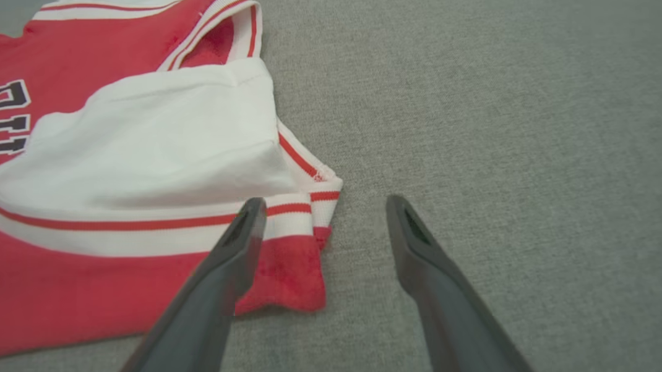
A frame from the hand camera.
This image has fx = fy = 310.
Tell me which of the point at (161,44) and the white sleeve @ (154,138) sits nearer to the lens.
The white sleeve @ (154,138).
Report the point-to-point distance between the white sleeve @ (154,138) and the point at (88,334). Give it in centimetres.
That's roughly 8.3 centimeters.
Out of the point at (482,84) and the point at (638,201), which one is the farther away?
The point at (482,84).
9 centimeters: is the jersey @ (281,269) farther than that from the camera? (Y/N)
Y.
